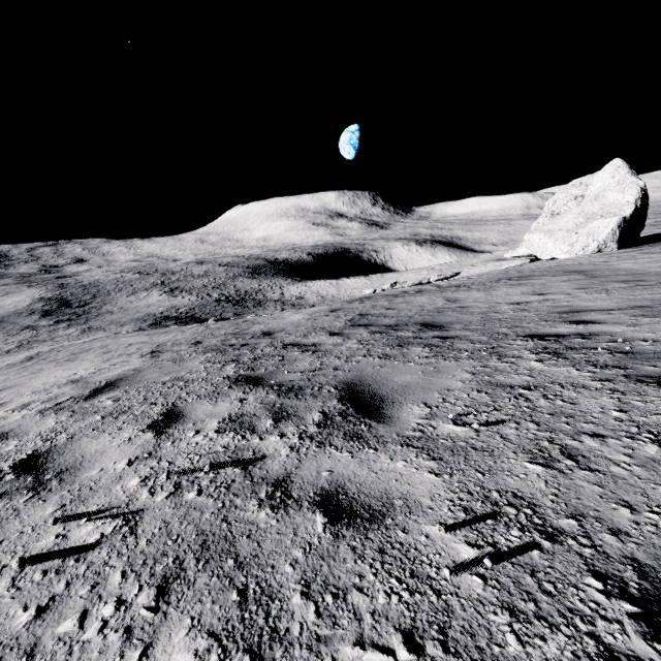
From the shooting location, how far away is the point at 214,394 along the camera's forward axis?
3.90 metres

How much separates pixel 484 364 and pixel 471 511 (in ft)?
7.83

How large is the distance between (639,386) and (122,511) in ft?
11.9

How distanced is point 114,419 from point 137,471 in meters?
1.49

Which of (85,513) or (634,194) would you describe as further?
(634,194)

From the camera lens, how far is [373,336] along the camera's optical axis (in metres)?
6.22

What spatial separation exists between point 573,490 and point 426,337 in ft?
13.2

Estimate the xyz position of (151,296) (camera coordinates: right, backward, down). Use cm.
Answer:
(-3507, -6469, -657)

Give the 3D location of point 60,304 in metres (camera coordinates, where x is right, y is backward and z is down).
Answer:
(-48.75, -59.66, -4.75)

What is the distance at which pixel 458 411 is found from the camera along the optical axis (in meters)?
2.55

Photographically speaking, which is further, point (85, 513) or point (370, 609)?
point (85, 513)

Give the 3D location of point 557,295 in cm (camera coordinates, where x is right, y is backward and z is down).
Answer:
(557, -812, -85)

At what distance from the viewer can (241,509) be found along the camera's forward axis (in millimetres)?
1807

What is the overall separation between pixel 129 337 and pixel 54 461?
1396 cm

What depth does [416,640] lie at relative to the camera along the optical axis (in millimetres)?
1058

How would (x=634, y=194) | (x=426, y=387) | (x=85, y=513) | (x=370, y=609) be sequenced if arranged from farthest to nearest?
(x=634, y=194), (x=426, y=387), (x=85, y=513), (x=370, y=609)

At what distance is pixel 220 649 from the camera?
1120 mm

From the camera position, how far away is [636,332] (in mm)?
4004

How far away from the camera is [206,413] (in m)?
3.31

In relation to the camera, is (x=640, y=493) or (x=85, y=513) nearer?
(x=640, y=493)

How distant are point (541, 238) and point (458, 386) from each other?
75.2 ft

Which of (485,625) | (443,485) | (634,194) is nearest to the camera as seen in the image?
(485,625)

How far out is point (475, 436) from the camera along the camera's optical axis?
2.17 meters
